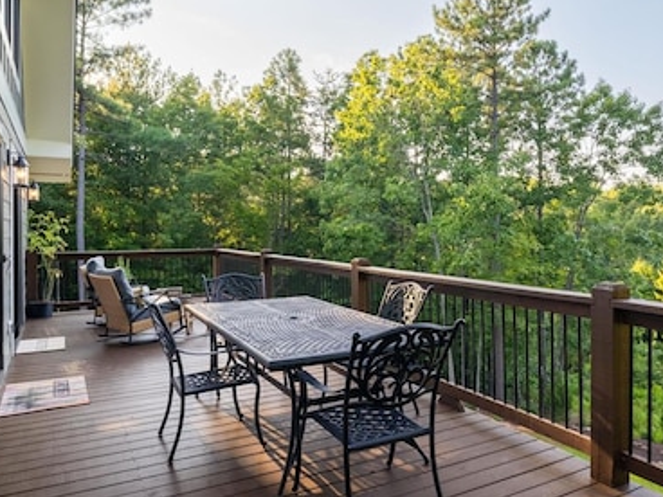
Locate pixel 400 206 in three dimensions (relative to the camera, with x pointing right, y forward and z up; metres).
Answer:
(2.25, 17.51, 1.37)

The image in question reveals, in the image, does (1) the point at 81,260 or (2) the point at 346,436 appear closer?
(2) the point at 346,436

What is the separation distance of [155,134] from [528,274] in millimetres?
12439

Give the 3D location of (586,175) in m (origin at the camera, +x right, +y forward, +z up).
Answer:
(7.59, 15.78, 2.17)

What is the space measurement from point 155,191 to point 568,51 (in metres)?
14.1

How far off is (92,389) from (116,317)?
1.87 meters

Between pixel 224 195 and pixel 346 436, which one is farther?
pixel 224 195

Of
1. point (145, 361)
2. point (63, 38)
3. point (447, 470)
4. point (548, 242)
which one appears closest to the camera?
point (447, 470)

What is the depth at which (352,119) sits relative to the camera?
17494mm

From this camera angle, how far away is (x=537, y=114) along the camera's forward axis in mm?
16251

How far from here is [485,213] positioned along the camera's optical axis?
50.1 ft

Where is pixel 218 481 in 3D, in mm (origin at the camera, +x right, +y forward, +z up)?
(-601, 3153, -1266)

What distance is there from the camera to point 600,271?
611 inches

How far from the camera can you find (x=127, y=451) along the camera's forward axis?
363cm

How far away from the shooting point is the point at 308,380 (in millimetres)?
3077

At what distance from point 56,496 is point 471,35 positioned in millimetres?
16674

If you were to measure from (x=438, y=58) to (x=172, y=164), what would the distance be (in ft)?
31.1

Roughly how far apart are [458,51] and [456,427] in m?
15.4

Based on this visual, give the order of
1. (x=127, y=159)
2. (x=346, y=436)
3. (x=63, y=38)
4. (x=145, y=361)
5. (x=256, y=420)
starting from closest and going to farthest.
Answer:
1. (x=346, y=436)
2. (x=256, y=420)
3. (x=145, y=361)
4. (x=63, y=38)
5. (x=127, y=159)

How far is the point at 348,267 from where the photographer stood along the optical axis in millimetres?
5309

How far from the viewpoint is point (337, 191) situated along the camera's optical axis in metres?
17.4

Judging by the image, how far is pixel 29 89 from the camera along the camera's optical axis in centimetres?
923

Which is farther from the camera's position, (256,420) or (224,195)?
(224,195)
